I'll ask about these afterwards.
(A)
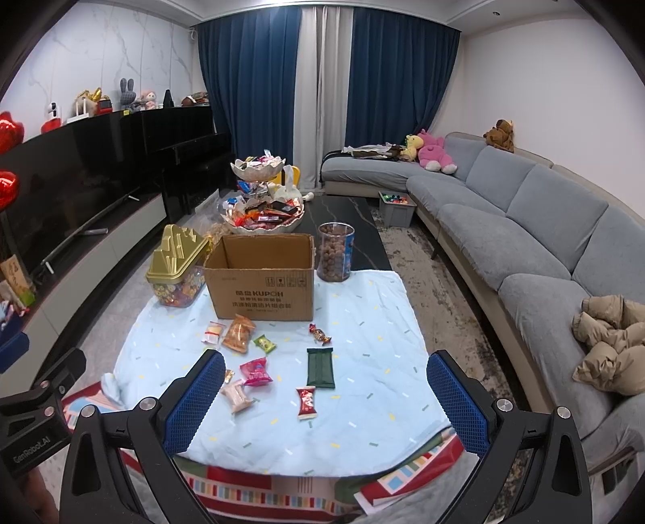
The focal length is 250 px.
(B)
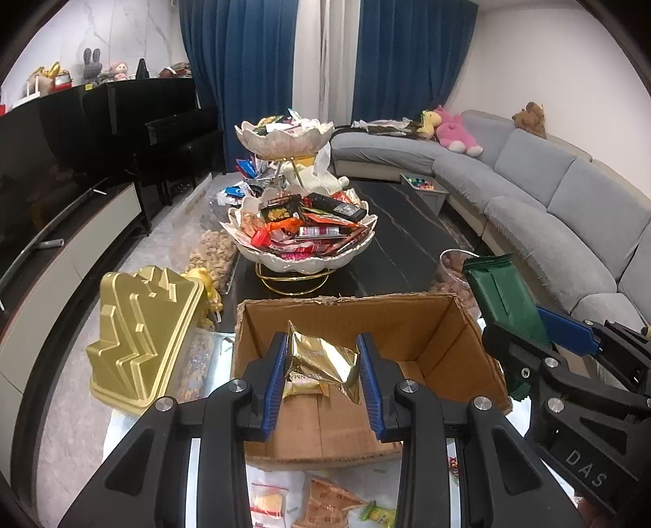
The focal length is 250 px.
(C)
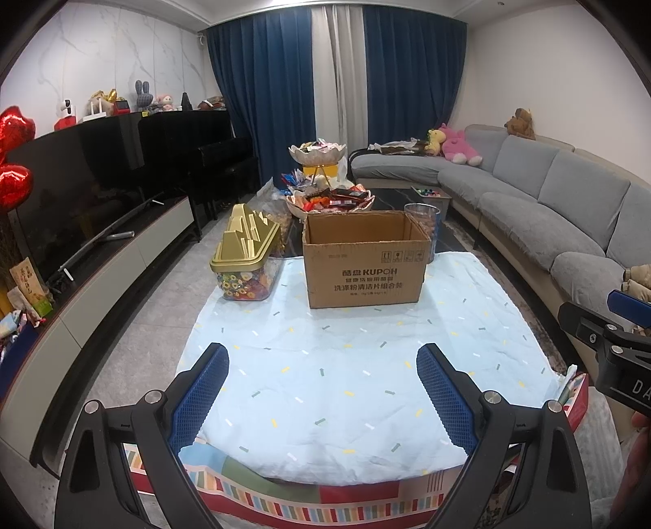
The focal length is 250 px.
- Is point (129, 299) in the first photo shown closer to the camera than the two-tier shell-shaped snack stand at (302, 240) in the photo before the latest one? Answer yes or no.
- No
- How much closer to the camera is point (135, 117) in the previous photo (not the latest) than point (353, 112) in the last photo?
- 124 centimeters
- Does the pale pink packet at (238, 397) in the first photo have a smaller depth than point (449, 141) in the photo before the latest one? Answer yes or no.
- Yes
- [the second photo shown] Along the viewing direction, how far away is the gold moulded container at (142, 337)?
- 21 centimeters
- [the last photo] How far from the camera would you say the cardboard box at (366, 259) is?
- 44 centimeters
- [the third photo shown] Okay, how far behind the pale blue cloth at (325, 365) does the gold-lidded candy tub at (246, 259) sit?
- 10 centimeters
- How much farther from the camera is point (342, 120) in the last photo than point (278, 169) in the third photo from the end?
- 153 centimeters
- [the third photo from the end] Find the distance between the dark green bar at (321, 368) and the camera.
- 46 centimeters
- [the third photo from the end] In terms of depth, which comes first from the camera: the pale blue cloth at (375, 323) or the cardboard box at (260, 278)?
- The cardboard box
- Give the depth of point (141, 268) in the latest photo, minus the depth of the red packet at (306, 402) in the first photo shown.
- 76 centimeters
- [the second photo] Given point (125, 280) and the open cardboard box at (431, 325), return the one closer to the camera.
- Point (125, 280)
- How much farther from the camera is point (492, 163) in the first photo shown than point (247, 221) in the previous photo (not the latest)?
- 115 centimeters
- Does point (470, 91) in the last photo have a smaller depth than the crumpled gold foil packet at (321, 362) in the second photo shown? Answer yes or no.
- No
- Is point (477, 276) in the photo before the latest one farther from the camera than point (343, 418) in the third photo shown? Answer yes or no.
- No
